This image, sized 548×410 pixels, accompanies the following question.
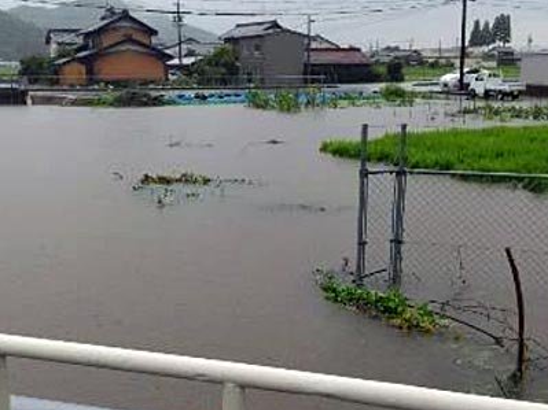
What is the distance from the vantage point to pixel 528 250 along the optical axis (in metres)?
8.05

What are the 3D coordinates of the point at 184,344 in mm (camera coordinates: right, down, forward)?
(-652, 1023, 5215)

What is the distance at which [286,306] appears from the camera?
6.10 m

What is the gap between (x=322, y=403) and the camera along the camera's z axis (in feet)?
14.1

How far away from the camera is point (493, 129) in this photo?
18.3 metres

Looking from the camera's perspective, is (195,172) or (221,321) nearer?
(221,321)

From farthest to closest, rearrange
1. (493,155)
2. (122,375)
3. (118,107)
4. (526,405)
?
1. (118,107)
2. (493,155)
3. (122,375)
4. (526,405)

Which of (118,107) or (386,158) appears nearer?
(386,158)

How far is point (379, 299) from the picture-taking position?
592 cm

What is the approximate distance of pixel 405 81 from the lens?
188ft

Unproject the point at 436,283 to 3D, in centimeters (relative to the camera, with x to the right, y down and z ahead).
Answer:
(151, 73, 678)

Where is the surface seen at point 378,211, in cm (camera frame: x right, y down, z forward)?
(147, 10, 1025)

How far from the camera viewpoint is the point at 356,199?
36.6 ft

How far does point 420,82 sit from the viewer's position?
175ft

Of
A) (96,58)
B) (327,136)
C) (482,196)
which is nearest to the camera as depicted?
(482,196)

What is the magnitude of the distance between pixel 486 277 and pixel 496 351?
6.30 feet

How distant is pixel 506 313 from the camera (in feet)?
19.6

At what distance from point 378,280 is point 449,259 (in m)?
1.23

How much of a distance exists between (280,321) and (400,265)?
1.65 metres

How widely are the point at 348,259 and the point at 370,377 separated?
2817mm

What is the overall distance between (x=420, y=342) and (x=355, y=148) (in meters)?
11.0

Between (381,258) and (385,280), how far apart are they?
0.87 m

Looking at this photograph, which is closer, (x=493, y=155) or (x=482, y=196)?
(x=482, y=196)
